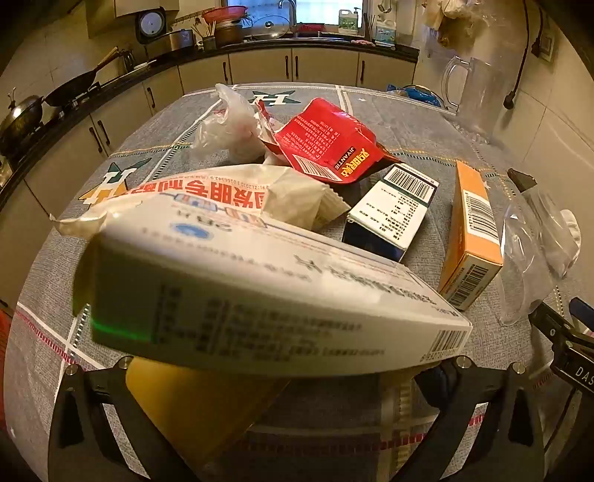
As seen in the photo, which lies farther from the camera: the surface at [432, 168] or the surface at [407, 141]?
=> It's the surface at [407, 141].
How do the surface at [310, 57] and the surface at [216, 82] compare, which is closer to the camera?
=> The surface at [310, 57], it seems.
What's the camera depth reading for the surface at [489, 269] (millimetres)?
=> Roughly 80 mm from the viewpoint.
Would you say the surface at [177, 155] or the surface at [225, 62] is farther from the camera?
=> It would be the surface at [225, 62].
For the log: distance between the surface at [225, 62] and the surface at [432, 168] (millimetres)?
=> Roughly 1377 mm in a straight line.
